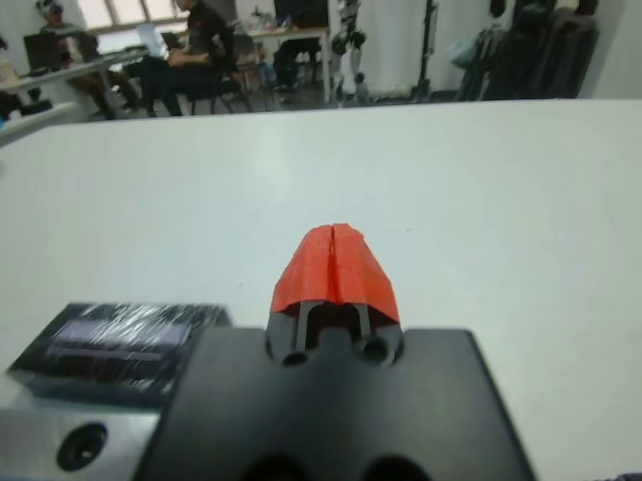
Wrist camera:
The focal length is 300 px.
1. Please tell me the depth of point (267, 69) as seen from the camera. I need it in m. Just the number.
3.569
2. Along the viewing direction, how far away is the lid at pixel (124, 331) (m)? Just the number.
0.172
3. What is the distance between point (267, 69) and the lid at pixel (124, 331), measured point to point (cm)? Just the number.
415.8
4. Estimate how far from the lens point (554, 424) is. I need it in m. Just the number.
0.137
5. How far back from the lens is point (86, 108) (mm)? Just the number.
2864
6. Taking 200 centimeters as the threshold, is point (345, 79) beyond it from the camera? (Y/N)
Y
